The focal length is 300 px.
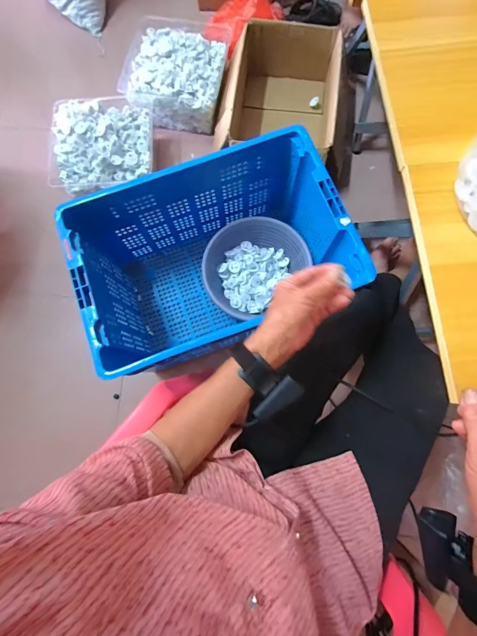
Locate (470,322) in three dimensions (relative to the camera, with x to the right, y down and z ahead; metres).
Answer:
(0.270, 0.005, 0.353)

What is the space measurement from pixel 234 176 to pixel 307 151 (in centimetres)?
18.4

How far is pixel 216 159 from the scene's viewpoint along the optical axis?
0.678m

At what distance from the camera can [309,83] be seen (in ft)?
3.609

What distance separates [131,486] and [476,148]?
525 millimetres

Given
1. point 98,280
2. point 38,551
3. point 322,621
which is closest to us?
point 38,551

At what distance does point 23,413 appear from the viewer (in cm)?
134.5

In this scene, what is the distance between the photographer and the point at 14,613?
0.157 m

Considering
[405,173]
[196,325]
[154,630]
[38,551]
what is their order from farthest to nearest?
[196,325]
[405,173]
[154,630]
[38,551]

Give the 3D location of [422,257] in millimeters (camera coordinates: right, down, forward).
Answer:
(226, -74, 373)

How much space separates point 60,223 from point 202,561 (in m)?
0.667

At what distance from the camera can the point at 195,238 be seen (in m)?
0.951

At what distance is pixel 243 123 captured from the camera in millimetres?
1027

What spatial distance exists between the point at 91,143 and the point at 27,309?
61.0 centimetres

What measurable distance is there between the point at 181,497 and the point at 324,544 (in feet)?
0.682

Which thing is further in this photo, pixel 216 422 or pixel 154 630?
pixel 216 422

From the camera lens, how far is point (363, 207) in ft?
3.145

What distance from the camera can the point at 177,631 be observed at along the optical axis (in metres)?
0.219

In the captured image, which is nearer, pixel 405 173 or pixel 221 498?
pixel 221 498

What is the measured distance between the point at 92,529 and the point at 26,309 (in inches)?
42.99

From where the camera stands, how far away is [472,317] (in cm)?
35.4

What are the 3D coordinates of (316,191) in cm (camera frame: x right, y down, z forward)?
(17.1, -27.7, 66.3)

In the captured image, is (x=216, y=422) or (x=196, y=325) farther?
(x=196, y=325)
